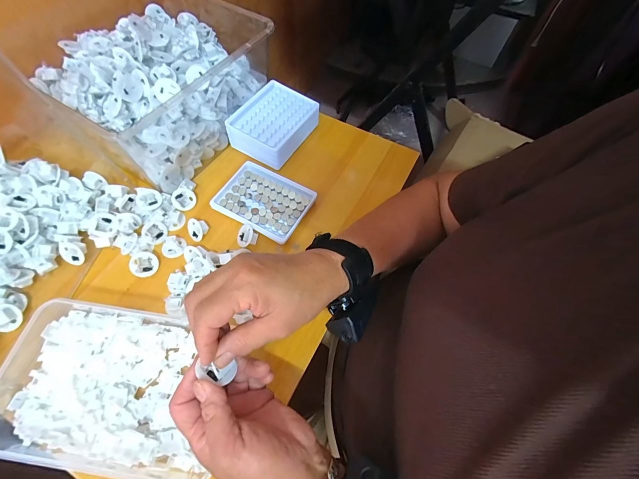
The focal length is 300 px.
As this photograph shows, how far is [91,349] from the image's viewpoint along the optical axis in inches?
13.30

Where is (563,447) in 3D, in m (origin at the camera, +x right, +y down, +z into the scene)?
(0.120, 0.103, 0.148)

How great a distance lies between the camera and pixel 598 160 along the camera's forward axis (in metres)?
0.188

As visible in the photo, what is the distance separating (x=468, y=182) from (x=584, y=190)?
11.3 centimetres

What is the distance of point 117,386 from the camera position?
32.3 cm

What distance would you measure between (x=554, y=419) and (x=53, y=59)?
29.75 inches

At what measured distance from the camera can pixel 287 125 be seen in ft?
1.568

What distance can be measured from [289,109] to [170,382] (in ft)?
1.397

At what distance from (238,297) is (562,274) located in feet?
0.674

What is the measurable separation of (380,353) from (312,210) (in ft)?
0.780

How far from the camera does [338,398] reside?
34.7 cm

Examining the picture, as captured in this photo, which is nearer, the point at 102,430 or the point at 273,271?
the point at 273,271

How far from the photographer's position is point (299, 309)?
23.2 cm

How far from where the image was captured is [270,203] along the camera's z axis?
440 mm

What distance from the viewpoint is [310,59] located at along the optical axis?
50.87 inches

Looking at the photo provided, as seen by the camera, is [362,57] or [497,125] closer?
[497,125]

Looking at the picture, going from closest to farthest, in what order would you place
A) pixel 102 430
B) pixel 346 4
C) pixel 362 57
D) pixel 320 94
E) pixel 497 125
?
pixel 102 430 → pixel 497 125 → pixel 346 4 → pixel 362 57 → pixel 320 94

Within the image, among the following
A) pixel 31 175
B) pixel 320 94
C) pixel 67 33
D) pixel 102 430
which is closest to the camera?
pixel 102 430

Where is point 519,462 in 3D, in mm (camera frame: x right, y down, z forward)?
(106, 118, 158)

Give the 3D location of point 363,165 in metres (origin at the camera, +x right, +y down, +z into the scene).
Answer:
(0.076, -0.128, 0.516)

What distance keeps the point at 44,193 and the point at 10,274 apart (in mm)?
112

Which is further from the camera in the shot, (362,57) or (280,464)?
(362,57)

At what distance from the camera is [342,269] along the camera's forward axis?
268 mm
